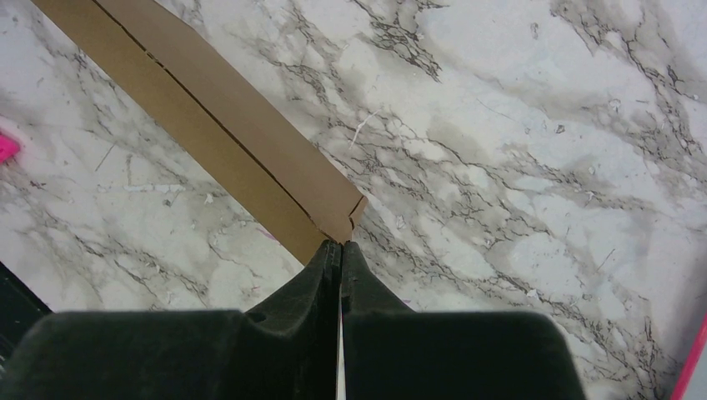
Which is closest to the camera between pixel x=106, y=26 and pixel x=165, y=274?
a) pixel x=106, y=26
b) pixel x=165, y=274

a

Give me the range from the camera to pixel x=39, y=160.
a) 45.8 cm
b) 30.8 cm

b

Could you tell me how far apart pixel x=189, y=119 and pixel x=106, y=26 really are?
a) 0.8 cm
b) 5.6 cm
c) 3.0 cm
d) 1.6 cm

b

What depth does the camera see pixel x=203, y=120 at?
a) 16.1 cm
b) 7.6 cm

a

Roughly how much farther back than pixel x=189, y=119 is pixel x=613, y=322?
a) 7.9 cm
b) 13.1 cm

b

What is the distance between the camera and pixel x=582, y=94?
a) 28.0 cm
b) 49.0 cm

a

